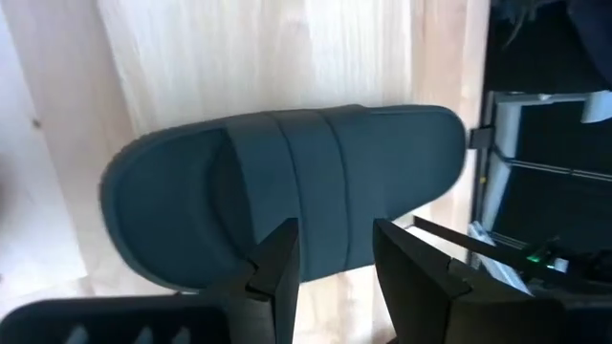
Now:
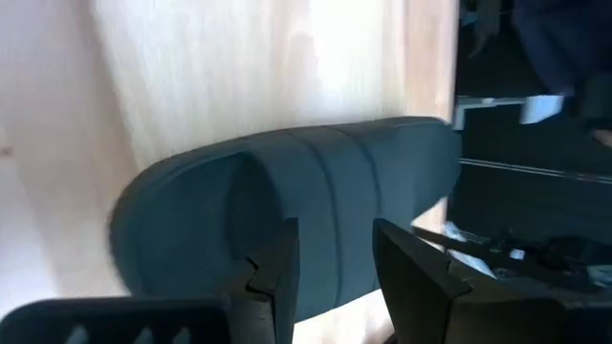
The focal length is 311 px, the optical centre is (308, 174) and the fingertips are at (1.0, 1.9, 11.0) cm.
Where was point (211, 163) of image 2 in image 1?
[189, 138]
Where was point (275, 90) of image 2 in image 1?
[265, 74]
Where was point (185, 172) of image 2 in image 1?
[161, 144]
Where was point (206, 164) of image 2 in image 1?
[181, 138]
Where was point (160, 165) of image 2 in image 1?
[145, 137]
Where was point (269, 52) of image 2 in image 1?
[258, 38]
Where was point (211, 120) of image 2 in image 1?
[201, 100]
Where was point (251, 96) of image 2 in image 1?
[240, 79]
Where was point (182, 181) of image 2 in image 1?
[159, 152]
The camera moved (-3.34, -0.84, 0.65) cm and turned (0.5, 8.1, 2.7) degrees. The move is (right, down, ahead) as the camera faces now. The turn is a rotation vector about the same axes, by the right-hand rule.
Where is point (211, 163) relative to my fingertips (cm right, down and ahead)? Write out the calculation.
Match in image 1: (189, 138)
Lens distortion: small
Without the rotation = (189, 138) rotated by (-0.5, -8.1, -2.7) degrees = (134, 145)
Disparity in x = 134 - 211 = -77 px
Pixels from centre = 134 - 308 = -174 px
Depth = (focal length · move right - pixels from centre · move ahead) / disparity = (311 · (-3.34) - (-174) · 0.65) / (-77) = (-1038.74 - (-113.1)) / (-77) = -925.64 / (-77) = 12.0 cm
Right of the camera = (x - centre x) · depth / focal length = (211 - 308) · 12.0 / 311 = -3.7 cm
Down from the camera = (y - centre y) · depth / focal length = (163 - 174) · 12.0 / 311 = -0.4 cm
From the fingertips = (right, down, depth) - fingertips = (-3.7, -0.4, 12.0) - (1.0, 1.9, 11.0) = (-4.7, -2.3, 1.0) cm
Between the fingers? no
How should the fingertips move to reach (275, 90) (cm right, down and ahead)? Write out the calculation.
Match in image 1: (265, 74)
Lens distortion: small
Without the rotation = (265, 74) rotated by (-0.5, -8.1, -2.7) degrees = (214, 77)
Disparity in x = 214 - 275 = -61 px
Pixels from centre = 214 - 308 = -94 px
Depth = (focal length · move right - pixels from centre · move ahead) / disparity = (311 · (-3.34) - (-94) · 0.65) / (-61) = (-1038.74 - (-61.1)) / (-61) = -977.64 / (-61) = 16.0 cm
Right of the camera = (x - centre x) · depth / focal length = (275 - 308) · 16.0 / 311 = -1.7 cm
Down from the camera = (y - centre y) · depth / focal length = (90 - 174) · 16.0 / 311 = -4.3 cm
From the fingertips = (right, down, depth) - fingertips = (-1.7, -4.3, 16.0) - (1.0, 1.9, 11.0) = (-2.7, -6.2, 5.0) cm
Between the fingers? no
